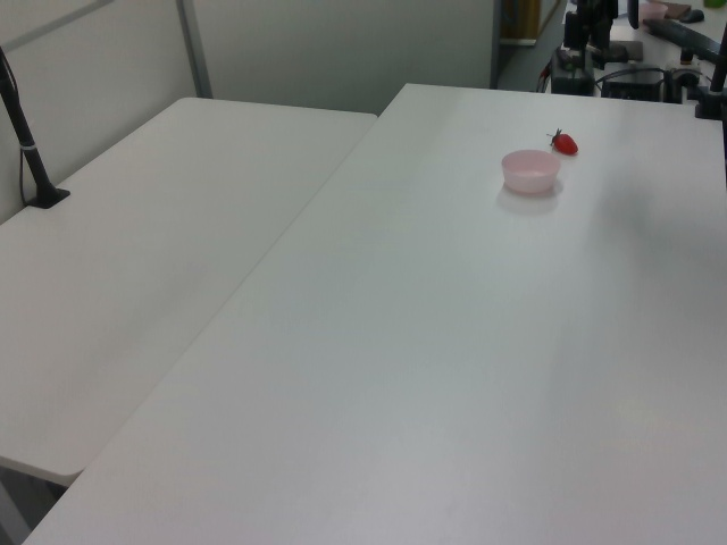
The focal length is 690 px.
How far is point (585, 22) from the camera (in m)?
1.189
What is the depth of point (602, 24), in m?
1.251
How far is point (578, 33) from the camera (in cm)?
116.4
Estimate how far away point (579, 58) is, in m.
1.207
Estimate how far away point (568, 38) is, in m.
1.183
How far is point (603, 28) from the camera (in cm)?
125.3
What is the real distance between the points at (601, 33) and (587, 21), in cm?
9.6
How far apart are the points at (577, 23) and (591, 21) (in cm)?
4.2
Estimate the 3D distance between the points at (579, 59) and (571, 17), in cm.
7.9
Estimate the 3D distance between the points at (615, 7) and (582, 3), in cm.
10.6
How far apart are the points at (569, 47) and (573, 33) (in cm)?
2.4
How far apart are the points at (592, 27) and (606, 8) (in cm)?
4.6
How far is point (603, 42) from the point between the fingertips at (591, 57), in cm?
4.5
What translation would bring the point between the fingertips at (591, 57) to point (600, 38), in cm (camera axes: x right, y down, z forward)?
2.2, -4.0, 1.5
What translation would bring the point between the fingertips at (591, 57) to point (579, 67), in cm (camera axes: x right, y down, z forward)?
-2.9, 2.7, -2.8
